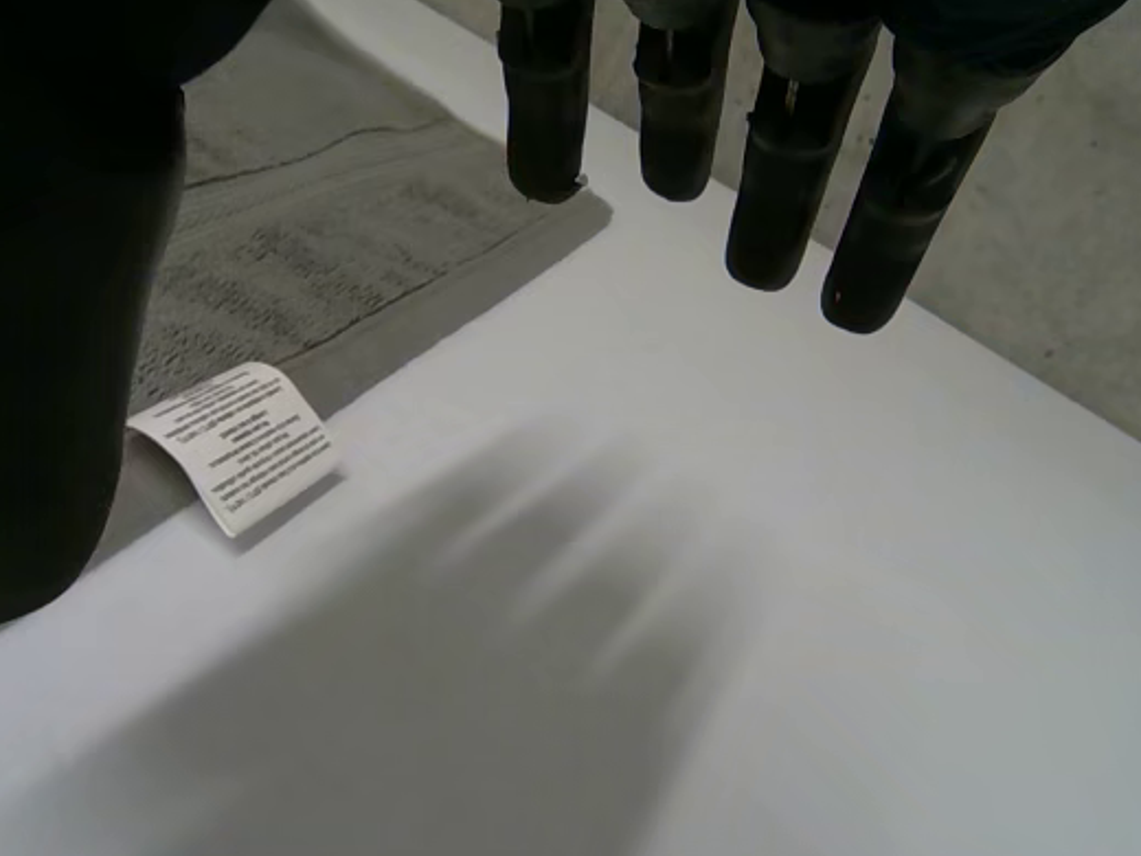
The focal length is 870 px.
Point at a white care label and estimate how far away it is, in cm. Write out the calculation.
Position in the image: (242, 431)
Edges: (199, 385), (280, 506)
Apparent span = √((280 − 199)² + (506 − 385)²) = 146 px
Physical span ≈ 3.6 cm
Distance from the camera = focal length × physical span ÷ apparent span = 870 × 3.6 ÷ 146 = 21.5 cm
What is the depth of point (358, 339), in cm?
27.8
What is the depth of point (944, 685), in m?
0.266
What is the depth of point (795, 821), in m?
0.202
